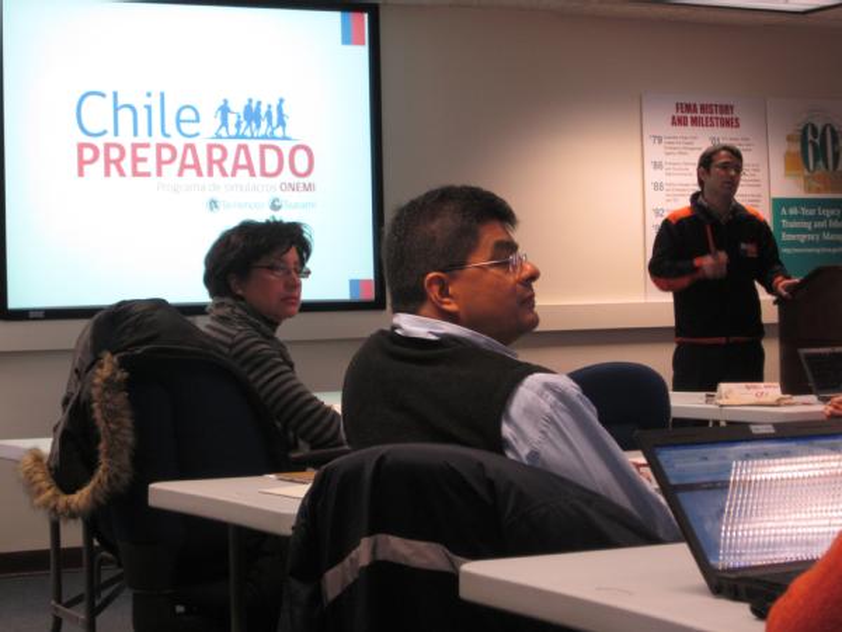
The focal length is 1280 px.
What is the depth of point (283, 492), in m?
2.23
